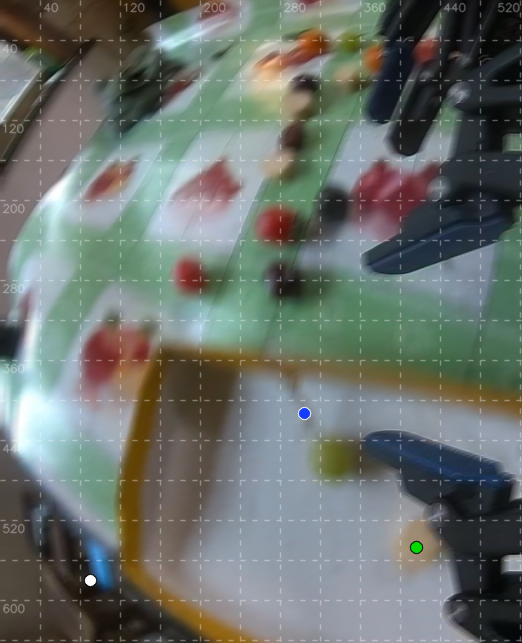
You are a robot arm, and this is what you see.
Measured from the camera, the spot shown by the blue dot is 21.0 centimetres away.
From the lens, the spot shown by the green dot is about 13.9 centimetres away.
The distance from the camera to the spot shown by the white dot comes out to 103.9 centimetres.
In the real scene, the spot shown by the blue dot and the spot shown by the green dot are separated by 10.7 centimetres, point to point.
